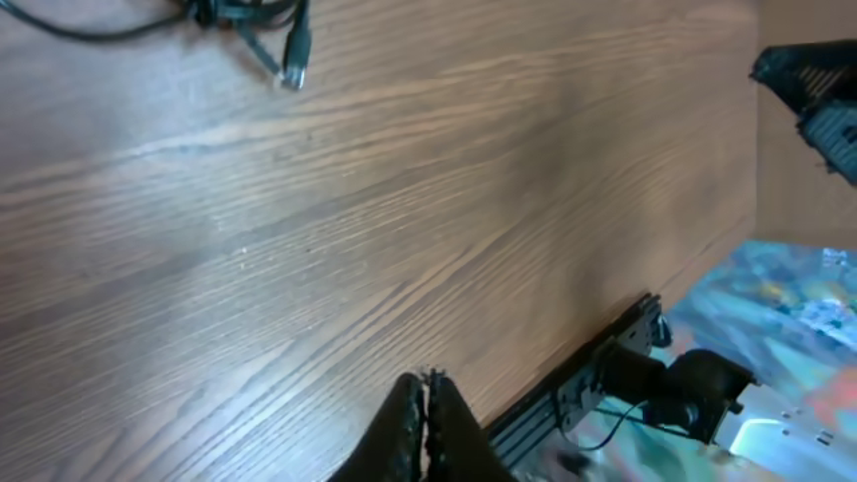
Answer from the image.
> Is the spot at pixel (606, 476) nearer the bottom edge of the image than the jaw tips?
yes
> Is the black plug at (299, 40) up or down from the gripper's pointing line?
up
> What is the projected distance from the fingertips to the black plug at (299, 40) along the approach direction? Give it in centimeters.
~25.5 centimeters
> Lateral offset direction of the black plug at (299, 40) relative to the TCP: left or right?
left
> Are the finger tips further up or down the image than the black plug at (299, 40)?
down
